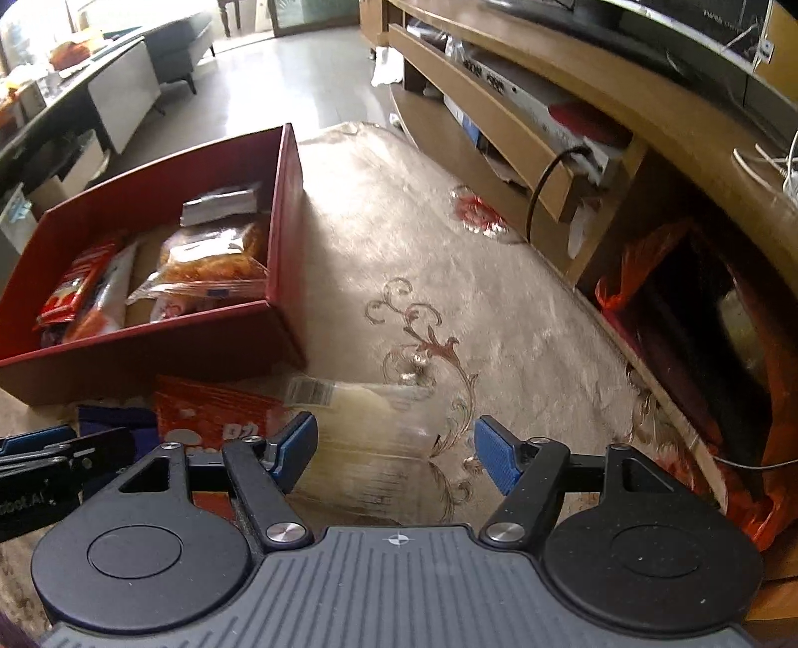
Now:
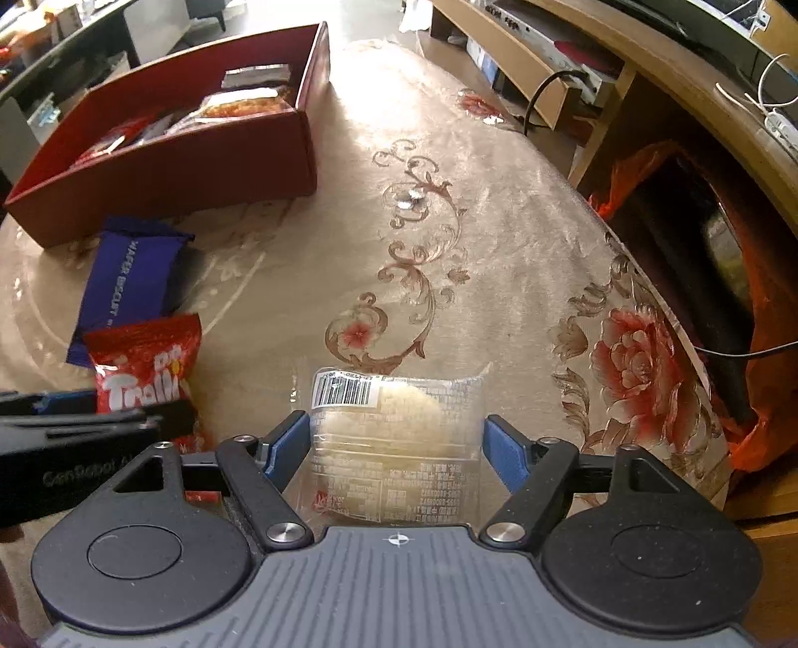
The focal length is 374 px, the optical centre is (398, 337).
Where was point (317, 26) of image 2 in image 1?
[281, 131]
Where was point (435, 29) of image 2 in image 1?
[408, 81]
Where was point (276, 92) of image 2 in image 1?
[242, 244]
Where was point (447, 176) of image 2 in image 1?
[451, 328]
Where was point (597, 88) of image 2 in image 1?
[603, 167]
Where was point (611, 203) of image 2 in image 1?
[622, 294]
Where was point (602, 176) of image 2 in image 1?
[610, 260]
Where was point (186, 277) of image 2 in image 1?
hidden
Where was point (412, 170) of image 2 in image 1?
[411, 325]
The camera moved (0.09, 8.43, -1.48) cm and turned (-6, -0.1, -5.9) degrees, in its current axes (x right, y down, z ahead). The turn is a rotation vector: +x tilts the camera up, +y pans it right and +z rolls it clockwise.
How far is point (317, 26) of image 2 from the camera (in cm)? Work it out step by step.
Match in image 1: (281, 131)
Lens distortion: too large to triangulate
Depth ~ 23.7 cm
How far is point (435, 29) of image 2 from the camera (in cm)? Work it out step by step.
Match in image 1: (408, 81)
Lens distortion: too large to triangulate
Depth ~ 66.2 cm
